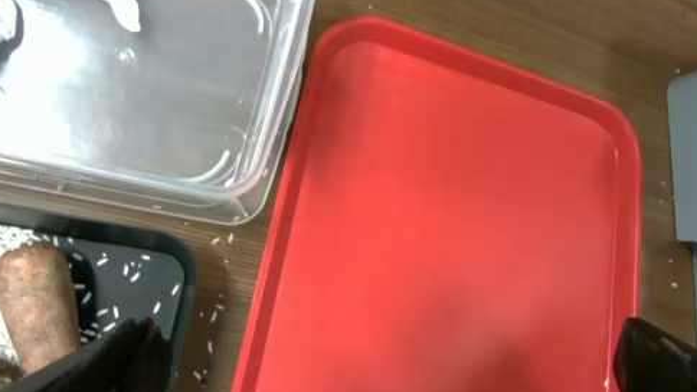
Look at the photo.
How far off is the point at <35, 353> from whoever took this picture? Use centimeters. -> 25.2 centimeters
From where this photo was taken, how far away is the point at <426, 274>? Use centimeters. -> 33.7 centimeters
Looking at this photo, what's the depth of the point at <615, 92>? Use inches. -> 16.4 inches
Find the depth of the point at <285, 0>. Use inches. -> 13.3 inches
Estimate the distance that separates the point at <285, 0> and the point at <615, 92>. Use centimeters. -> 31.2 centimeters
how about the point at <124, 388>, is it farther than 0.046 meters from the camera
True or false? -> True
